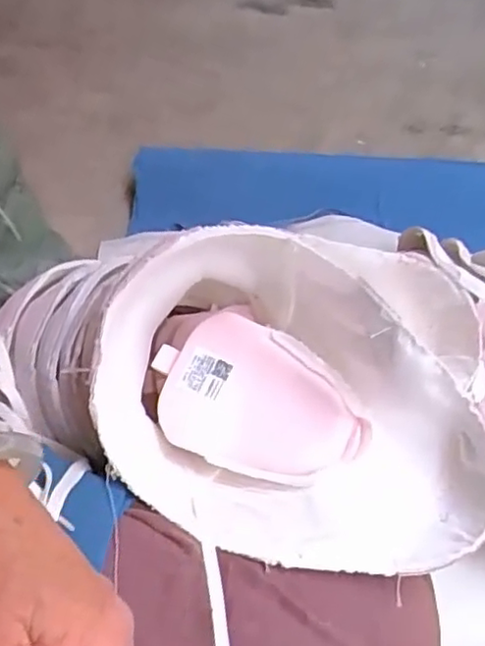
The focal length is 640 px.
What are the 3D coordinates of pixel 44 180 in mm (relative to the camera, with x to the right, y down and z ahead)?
(-331, -239, 1059)

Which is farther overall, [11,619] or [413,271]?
[413,271]

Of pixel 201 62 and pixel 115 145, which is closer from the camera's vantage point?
pixel 115 145

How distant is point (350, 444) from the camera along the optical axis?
0.328 meters

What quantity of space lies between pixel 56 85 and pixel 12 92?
7.9cm

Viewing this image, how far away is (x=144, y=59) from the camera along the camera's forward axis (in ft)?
4.382

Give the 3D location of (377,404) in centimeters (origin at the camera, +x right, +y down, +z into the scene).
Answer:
(6.9, 4.2, 32.6)

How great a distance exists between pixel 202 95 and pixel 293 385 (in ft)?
3.499

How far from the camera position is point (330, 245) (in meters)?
0.331

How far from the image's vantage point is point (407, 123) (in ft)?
3.623

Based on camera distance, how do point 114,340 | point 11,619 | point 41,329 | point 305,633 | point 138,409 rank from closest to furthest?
point 11,619 < point 305,633 < point 114,340 < point 138,409 < point 41,329

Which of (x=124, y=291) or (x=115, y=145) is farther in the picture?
(x=115, y=145)

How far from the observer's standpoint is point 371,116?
44.72 inches

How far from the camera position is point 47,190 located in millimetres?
1055

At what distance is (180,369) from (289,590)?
129mm

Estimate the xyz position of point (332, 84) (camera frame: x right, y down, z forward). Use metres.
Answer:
(0.163, -0.432, 1.152)

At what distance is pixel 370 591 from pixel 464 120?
99.8cm

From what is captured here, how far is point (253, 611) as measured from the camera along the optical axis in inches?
11.00

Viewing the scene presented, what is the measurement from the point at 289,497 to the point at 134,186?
73.7 centimetres

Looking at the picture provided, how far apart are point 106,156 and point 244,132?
1.101ft

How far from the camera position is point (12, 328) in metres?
0.430

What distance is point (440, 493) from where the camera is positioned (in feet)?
1.035

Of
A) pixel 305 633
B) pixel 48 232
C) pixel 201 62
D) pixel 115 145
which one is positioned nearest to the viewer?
pixel 305 633
